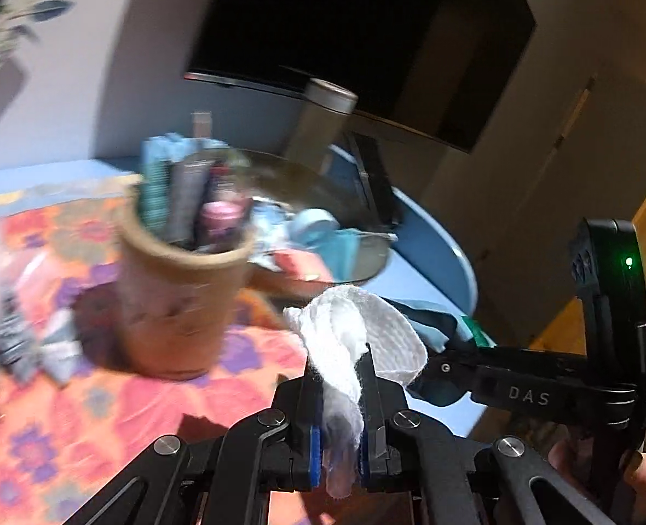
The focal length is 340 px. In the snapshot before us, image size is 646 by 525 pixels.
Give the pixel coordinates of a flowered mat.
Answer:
(67, 426)

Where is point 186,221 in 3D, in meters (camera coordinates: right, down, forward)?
(-0.078, -0.023, 0.180)

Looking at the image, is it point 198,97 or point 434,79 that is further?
point 434,79

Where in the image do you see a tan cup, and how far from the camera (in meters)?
[182,294], 0.178 meters

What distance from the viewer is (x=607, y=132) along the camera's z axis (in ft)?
5.091

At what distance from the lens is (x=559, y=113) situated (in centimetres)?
169.9

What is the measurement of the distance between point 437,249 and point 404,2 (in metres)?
0.447

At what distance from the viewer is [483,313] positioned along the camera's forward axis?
2229 millimetres

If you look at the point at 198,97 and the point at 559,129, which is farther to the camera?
the point at 559,129

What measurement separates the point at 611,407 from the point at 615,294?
0.174 feet

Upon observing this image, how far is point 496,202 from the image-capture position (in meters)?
1.965

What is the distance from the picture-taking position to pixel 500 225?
90.47 inches

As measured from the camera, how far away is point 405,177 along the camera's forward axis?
1098 mm

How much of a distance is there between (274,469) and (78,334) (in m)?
0.239

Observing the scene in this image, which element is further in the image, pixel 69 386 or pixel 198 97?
pixel 198 97

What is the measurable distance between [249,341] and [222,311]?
0.287ft

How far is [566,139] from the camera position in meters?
1.826

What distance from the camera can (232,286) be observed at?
20.1 cm

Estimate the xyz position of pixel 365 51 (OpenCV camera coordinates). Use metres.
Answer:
(0.069, -0.365, 0.495)
